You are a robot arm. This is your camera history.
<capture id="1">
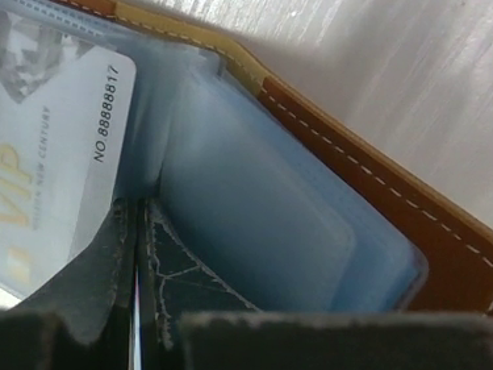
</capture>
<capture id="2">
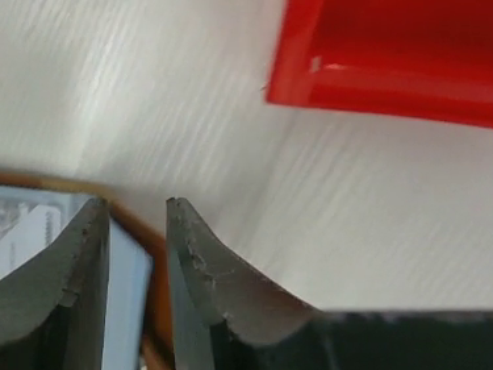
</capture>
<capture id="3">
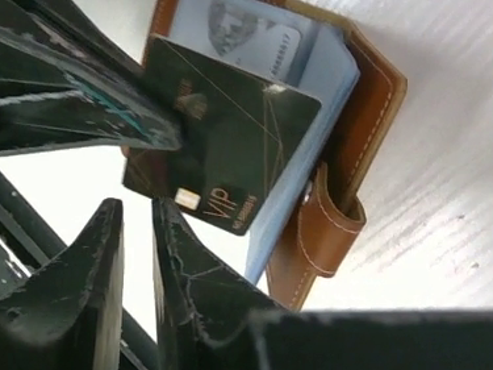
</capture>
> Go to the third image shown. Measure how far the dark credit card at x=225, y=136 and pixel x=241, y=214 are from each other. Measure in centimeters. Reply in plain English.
Just about 3.6 cm.
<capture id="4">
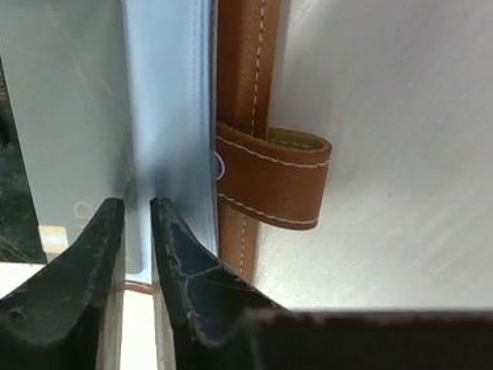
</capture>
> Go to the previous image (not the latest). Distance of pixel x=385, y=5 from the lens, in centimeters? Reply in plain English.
Roughly 22.8 cm from the viewpoint.
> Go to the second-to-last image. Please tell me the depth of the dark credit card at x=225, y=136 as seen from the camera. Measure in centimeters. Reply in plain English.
Estimated at 18.8 cm.
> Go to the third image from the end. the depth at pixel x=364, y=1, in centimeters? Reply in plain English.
22.7 cm or so.
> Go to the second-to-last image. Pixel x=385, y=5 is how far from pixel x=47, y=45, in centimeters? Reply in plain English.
It's about 13.3 cm.
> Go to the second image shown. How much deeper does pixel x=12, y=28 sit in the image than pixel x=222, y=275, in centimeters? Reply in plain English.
It's 13.3 cm farther away.
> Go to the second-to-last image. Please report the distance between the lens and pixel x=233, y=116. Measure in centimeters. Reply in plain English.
Roughly 18.3 cm.
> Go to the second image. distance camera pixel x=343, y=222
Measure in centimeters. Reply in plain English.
It's about 25.4 cm away.
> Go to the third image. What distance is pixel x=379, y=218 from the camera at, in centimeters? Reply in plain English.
It's about 25.6 cm away.
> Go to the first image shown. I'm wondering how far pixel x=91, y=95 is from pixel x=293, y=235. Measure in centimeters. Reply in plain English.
My estimate is 5.5 cm.
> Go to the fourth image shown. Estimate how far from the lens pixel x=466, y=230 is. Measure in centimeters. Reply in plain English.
Close to 14.4 cm.
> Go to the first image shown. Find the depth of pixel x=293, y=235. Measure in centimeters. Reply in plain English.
The camera is 12.4 cm from pixel x=293, y=235.
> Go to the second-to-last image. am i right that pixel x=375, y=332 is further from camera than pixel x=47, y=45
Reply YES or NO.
NO
